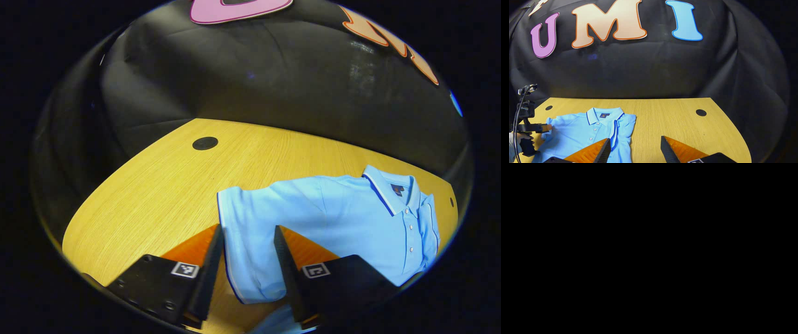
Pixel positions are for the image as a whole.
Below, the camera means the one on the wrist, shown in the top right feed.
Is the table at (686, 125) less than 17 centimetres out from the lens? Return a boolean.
false

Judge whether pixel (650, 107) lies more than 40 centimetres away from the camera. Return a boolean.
true

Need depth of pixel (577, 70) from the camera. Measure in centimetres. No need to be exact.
around 43 centimetres

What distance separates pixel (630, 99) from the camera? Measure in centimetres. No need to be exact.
around 54 centimetres

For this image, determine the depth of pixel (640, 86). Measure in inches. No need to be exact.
around 21 inches

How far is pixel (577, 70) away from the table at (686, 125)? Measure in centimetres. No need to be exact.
around 59 centimetres

